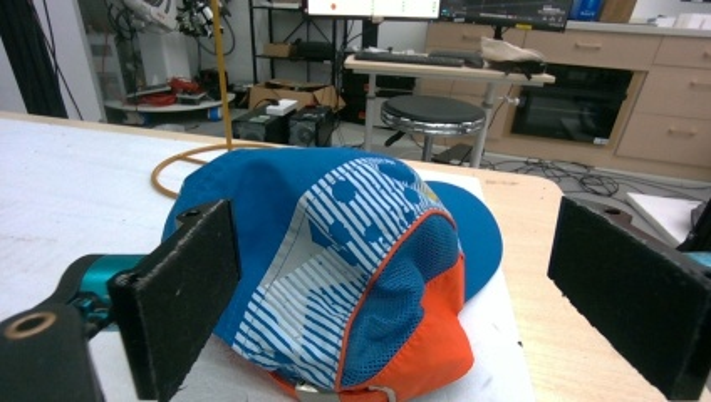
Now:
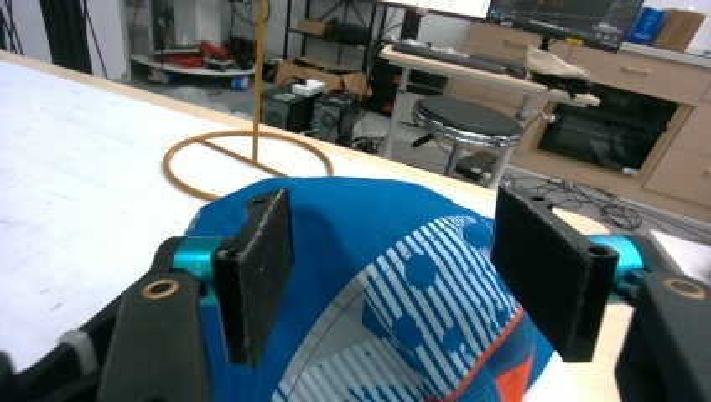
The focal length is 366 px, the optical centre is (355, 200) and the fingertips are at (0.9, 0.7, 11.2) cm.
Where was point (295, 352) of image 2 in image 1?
[267, 269]
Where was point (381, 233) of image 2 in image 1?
[314, 170]
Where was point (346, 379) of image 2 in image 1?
[307, 283]
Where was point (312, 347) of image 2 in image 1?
[279, 265]
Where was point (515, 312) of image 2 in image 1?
[420, 214]
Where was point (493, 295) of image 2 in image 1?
[401, 203]
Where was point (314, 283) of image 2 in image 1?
[273, 218]
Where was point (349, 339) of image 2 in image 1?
[306, 255]
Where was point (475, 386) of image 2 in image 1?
[397, 268]
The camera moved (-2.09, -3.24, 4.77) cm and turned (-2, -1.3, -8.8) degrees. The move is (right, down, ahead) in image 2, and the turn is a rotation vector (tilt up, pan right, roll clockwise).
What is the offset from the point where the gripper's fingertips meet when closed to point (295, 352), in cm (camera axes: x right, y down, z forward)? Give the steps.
Same point in image 1: (267, 269)
Lens distortion: small
Corrected for the turn = (267, 269) rotated by (2, 1.3, 8.8) degrees = (268, 242)
Shift in y = 242 − 352 = -110 px
Pixels from centre = 242 − 200 = 42 px
Depth = (focal length × move down − pixels from centre × move ahead) / shift = (366 × (-3.24) − 42 × 4.77) / (-110) = (-1185.84 − 200.34) / (-110) = -1386.18 / (-110) = 12.6 cm
Right of the camera = (x − centre x) × depth / focal length = (295 − 355) × 12.6 / 366 = -2.1 cm
Down from the camera = (y − centre y) × depth / focal length = (352 − 200) × 12.6 / 366 = 5.2 cm
Offset = (right, down, depth) − fingertips = (-2.1, 5.2, 12.6) − (0.9, 0.7, 11.2) = (-3.0, 4.5, 1.4) cm
Is that point where the fingertips would close? no
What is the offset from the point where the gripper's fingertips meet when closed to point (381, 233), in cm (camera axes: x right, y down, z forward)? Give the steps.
Same point in image 1: (314, 170)
Lens distortion: small
Corrected for the turn = (314, 170) rotated by (2, 1.3, 8.8) degrees = (328, 152)
Shift in y = 152 − 233 = -81 px
Pixels from centre = 152 − 200 = -48 px
Depth = (focal length × move down − pixels from centre × move ahead) / shift = (366 × (-3.24) − (-48) × 4.77) / (-81) = (-1185.84 − (-228.96)) / (-81) = -956.88 / (-81) = 11.8 cm
Right of the camera = (x − centre x) × depth / focal length = (381 − 355) × 11.8 / 366 = 0.8 cm
Down from the camera = (y − centre y) × depth / focal length = (233 − 200) × 11.8 / 366 = 1.1 cm
Offset = (right, down, depth) − fingertips = (0.8, 1.1, 11.8) − (0.9, 0.7, 11.2) = (-0.1, 0.4, 0.6) cm
Is that point where the fingertips would close? yes
